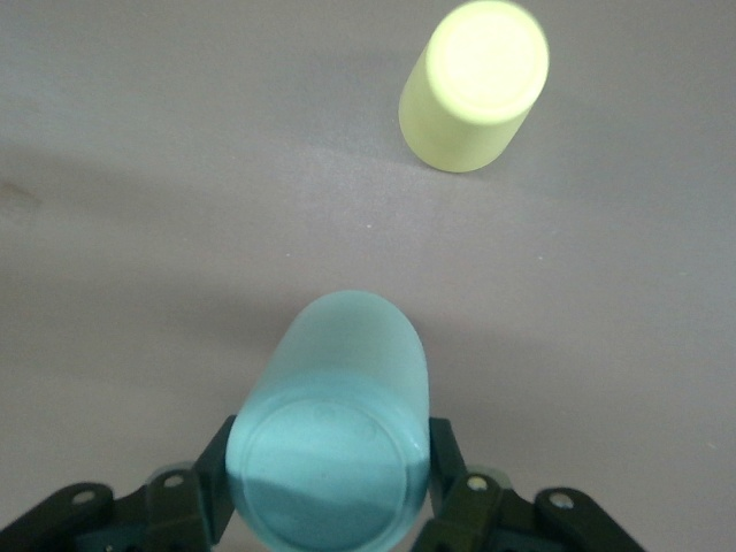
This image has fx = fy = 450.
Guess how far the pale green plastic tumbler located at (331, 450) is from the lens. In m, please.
0.115m
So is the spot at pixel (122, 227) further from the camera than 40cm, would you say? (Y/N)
N
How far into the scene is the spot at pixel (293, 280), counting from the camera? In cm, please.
29.2cm
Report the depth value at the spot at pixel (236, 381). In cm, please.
29.8cm
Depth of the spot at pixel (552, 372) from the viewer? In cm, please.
29.3cm
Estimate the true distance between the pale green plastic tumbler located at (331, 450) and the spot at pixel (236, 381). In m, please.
0.202m
